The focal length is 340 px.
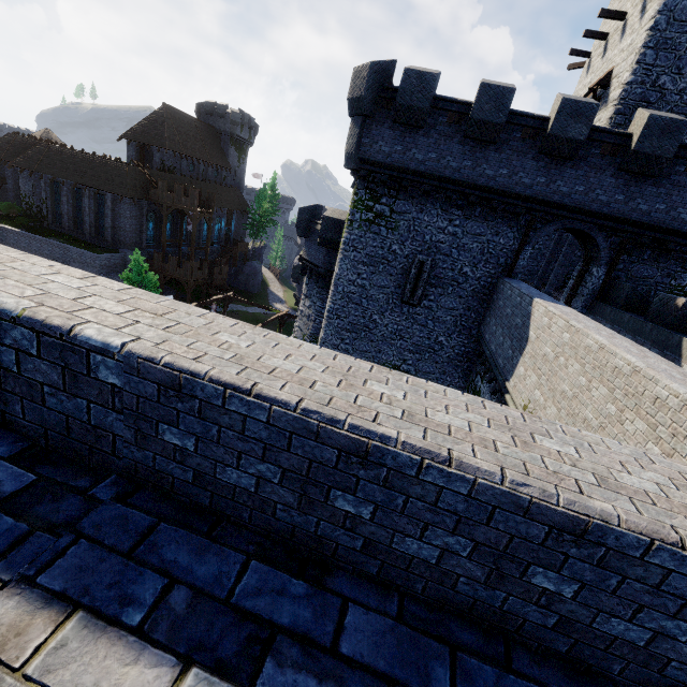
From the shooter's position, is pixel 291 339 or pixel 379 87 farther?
pixel 379 87

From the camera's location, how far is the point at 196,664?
1.59 m

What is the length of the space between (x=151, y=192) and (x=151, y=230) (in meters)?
5.09

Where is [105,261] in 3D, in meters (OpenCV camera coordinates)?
(-25.22, -8.71, 36.44)

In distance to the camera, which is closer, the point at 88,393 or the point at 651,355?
the point at 88,393

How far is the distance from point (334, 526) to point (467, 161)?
16.0 meters

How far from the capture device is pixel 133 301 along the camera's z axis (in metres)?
2.75

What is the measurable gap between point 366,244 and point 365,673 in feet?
54.1

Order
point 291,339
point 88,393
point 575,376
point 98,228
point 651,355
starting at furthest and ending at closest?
1. point 98,228
2. point 575,376
3. point 651,355
4. point 291,339
5. point 88,393

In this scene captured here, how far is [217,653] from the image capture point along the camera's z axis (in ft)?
5.46

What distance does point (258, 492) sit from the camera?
7.04 feet

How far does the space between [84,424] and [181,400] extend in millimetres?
859

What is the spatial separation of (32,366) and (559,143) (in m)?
16.9

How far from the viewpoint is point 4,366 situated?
235 centimetres

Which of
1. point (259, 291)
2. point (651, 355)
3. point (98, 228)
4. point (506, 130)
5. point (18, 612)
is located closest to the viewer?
point (18, 612)

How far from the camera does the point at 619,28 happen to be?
19125 millimetres

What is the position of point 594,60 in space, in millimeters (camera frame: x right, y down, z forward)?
(15962, -18013, 21875)

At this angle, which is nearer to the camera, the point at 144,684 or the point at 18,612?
the point at 144,684

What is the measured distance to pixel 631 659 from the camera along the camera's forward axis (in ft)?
6.13

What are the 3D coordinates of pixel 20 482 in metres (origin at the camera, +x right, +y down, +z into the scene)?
(-2.08, 0.90, 2.22)

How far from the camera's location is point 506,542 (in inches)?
72.2

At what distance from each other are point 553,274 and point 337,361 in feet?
76.1

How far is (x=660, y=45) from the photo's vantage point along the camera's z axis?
51.2ft
